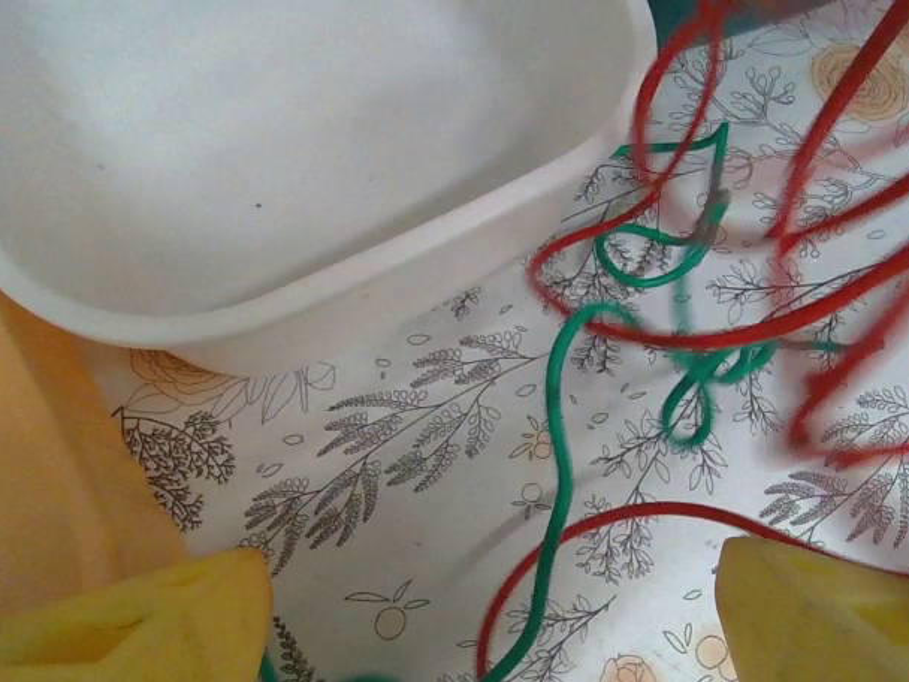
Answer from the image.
- the white tray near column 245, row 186 depth from viewpoint (inches): 8
- the white tray lateral offset from the jaws (inches): 3 left
- Wrist camera up/down from the gripper axis toward the white tray: up
